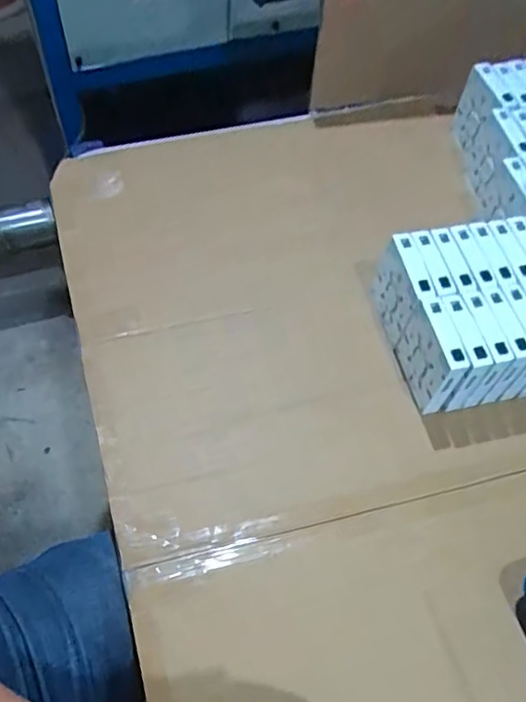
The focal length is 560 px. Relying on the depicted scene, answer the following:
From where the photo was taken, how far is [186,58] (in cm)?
155.3

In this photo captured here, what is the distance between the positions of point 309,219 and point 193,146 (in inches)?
8.02

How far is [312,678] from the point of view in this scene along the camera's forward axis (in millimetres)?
530

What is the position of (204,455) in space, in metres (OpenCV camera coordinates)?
(-0.064, 0.117, 0.580)

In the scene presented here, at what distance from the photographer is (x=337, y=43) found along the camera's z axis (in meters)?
0.89

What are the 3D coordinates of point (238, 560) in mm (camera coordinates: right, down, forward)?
(-25, 208, 516)

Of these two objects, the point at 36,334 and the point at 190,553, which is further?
the point at 36,334

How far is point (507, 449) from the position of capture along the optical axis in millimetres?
595

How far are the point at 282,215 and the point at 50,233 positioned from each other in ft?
2.73

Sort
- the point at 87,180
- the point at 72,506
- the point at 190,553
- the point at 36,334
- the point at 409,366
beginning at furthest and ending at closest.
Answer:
the point at 36,334 > the point at 72,506 > the point at 87,180 > the point at 409,366 > the point at 190,553

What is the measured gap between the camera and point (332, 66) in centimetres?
91.5

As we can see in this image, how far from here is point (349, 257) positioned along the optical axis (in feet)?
2.62

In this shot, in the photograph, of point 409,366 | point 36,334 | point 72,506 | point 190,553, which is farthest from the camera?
point 36,334

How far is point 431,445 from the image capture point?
599 millimetres

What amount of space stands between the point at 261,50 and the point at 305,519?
51.49 inches

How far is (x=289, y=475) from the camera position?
565mm

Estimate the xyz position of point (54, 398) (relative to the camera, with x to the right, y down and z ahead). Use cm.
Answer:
(-56.1, 14.2, 145.7)

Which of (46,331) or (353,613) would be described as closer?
(353,613)

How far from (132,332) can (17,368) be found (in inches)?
38.57

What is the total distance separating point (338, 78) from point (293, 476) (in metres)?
0.63

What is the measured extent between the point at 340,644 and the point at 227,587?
0.13 metres

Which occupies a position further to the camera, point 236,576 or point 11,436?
point 11,436

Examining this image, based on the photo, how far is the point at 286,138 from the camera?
0.89 metres
